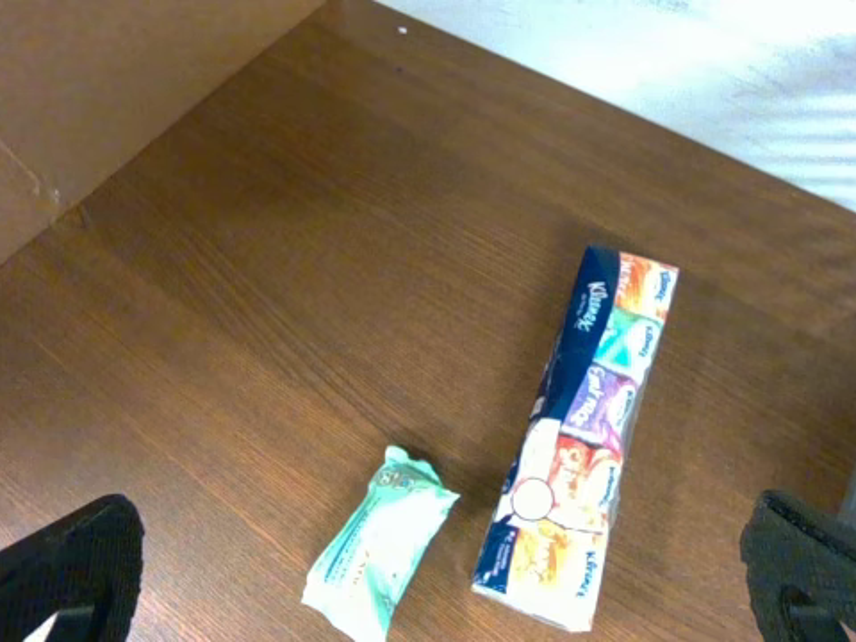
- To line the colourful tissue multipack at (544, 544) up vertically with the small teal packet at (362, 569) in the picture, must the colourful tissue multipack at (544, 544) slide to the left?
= yes
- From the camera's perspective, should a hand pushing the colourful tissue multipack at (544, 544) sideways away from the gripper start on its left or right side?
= left
